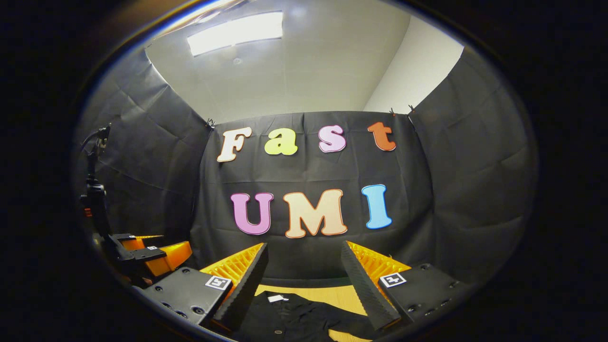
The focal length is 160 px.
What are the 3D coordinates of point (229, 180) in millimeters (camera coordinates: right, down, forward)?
(-502, -40, 1030)

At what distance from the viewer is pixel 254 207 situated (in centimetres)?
95.6

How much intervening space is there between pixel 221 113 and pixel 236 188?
2.147 meters

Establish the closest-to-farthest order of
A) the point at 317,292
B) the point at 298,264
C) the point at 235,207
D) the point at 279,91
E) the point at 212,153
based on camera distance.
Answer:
the point at 317,292, the point at 298,264, the point at 235,207, the point at 212,153, the point at 279,91

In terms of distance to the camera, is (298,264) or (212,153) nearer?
(298,264)

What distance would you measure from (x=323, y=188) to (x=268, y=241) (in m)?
0.500

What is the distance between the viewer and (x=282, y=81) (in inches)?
68.54

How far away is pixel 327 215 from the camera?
88.0 cm

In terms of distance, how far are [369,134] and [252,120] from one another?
0.969 meters

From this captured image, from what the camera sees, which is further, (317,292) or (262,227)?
(262,227)

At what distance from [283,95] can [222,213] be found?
209.9 cm

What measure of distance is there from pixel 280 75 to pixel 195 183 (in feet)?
6.105

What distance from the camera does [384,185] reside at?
90.2 cm

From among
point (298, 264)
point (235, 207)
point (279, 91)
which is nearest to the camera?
point (298, 264)

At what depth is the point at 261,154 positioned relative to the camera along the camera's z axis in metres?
1.073

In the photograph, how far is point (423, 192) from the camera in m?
0.856

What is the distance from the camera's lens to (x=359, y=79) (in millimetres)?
1675

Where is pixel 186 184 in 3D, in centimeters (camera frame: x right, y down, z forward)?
(-83.3, -1.3, 92.6)

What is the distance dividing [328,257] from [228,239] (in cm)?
65.4

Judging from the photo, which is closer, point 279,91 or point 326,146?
point 326,146

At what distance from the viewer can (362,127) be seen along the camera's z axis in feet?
3.569

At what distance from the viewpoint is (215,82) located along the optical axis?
152.5 cm

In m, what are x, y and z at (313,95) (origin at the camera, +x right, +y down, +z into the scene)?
(0.204, -1.591, 2.074)
